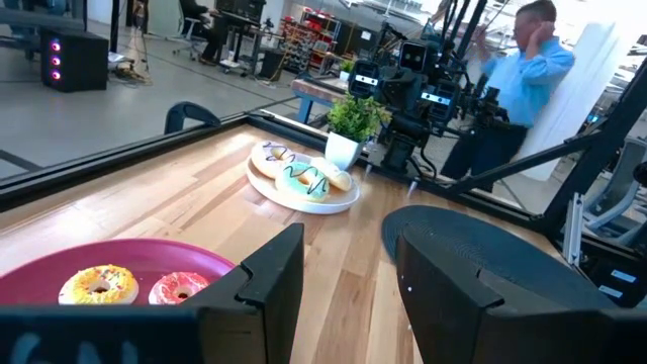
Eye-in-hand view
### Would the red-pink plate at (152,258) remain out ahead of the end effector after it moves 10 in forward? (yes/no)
No

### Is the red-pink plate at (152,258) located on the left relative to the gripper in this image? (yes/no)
Yes

